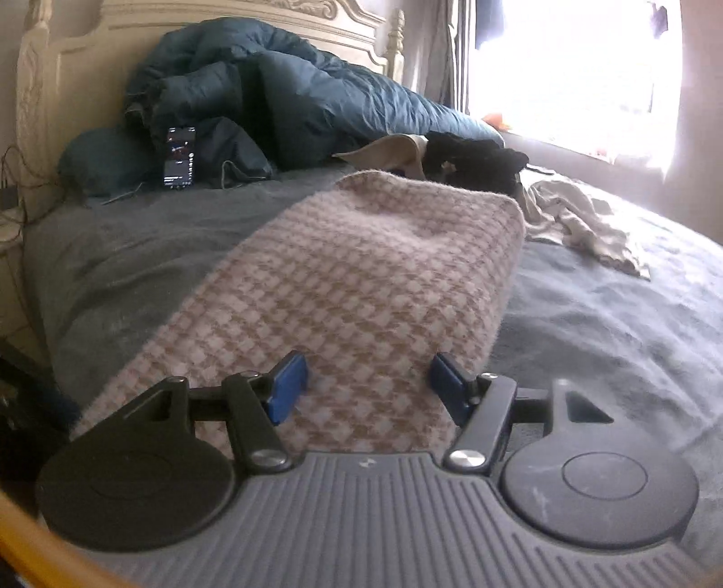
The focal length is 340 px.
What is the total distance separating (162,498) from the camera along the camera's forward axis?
4.2 cm

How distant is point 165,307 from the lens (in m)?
0.245

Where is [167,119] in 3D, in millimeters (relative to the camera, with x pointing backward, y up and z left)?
(-572, 378, 445)

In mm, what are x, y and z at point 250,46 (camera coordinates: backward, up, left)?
(-688, 660, 321)

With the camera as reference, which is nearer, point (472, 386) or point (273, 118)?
point (472, 386)

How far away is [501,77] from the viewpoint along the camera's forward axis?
2.127 meters

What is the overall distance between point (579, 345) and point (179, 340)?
299mm

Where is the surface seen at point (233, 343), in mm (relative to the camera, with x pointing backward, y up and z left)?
(-149, -25, 64)

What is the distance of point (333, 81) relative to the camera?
728 mm

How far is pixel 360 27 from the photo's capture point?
53.91 inches

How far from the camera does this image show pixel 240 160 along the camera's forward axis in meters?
0.622

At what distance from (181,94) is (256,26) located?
426 millimetres

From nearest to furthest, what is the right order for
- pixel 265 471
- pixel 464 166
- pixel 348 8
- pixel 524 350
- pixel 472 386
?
pixel 265 471 → pixel 472 386 → pixel 524 350 → pixel 464 166 → pixel 348 8

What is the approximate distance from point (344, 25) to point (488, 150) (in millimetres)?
1325

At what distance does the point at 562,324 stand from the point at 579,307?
50 mm

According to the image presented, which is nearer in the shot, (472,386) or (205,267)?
(472,386)

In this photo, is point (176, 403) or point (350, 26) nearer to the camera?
point (176, 403)

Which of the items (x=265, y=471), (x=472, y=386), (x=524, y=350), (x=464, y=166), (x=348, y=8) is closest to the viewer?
(x=265, y=471)

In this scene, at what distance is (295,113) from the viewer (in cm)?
69.0

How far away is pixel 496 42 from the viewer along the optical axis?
199.7cm

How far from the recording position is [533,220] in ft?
1.874

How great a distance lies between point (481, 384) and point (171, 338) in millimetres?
147

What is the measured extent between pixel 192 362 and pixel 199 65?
912 mm
